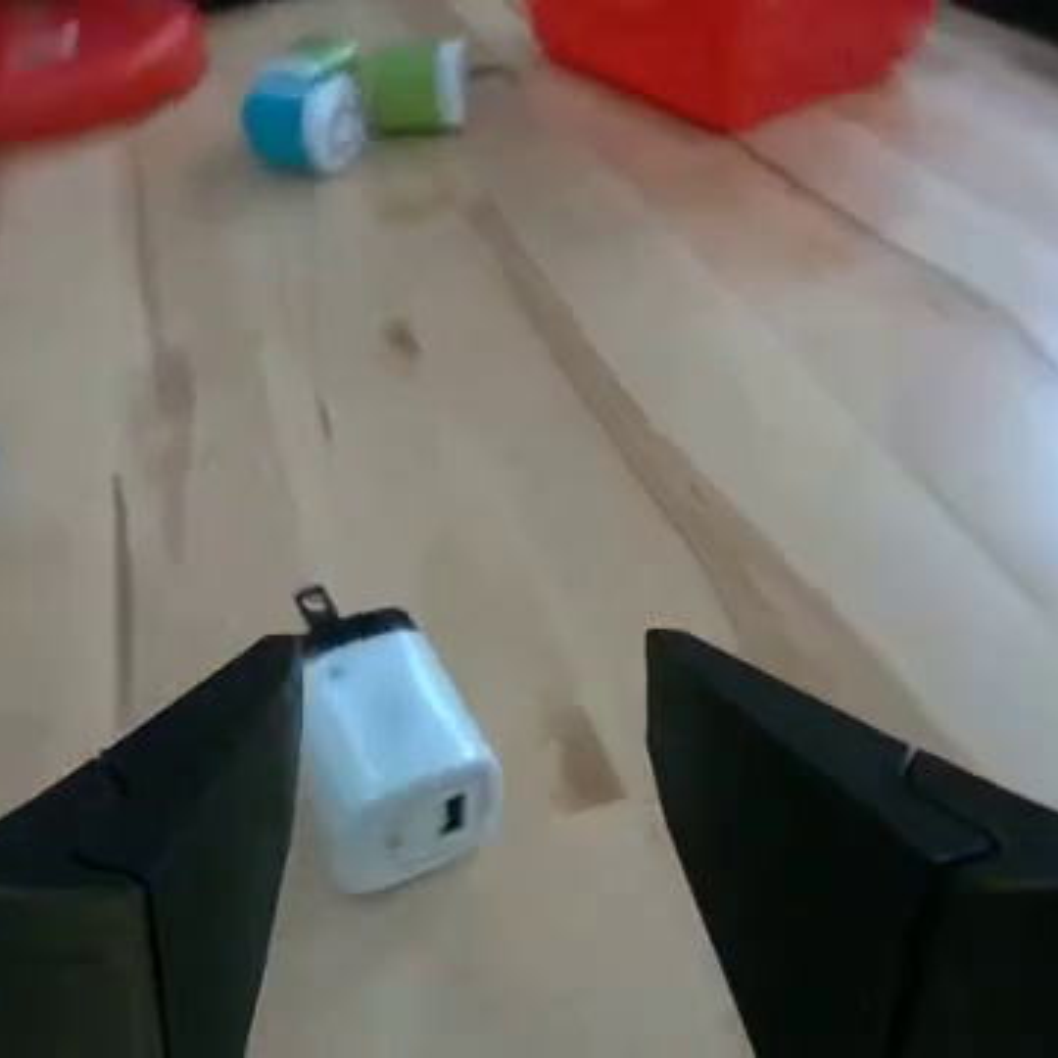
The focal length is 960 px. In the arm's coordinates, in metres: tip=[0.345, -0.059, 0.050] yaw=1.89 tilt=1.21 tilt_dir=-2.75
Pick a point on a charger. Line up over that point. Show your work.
Charger: pixel (395, 747)
Spot straight below the gripper: (541, 932)
Error right in the picture ≈ -0.018 m
Error up in the picture ≈ 0.015 m
Picture right, in the arm's axes = (cos(yaw), sin(yaw)) = (cos(1.89), sin(1.89)) = (-0.314, 0.949)
Picture up, in the arm's axes = (-sin(yaw), cos(yaw)) = (-0.949, -0.314)
Move = error right × picture right + error up × picture up = -0.018 × (-0.314, 0.949) + 0.015 × (-0.949, -0.314) = (-0.009, -0.022) m
New position = tip + move = (0.345, -0.059) + (-0.009, -0.022) = (0.336, -0.081) m
Length of the move = √((-0.009)² + (-0.022)²) = 0.024 m
Already lined up (within 0.02 m)? 0.024 ≥ 0.02, so no
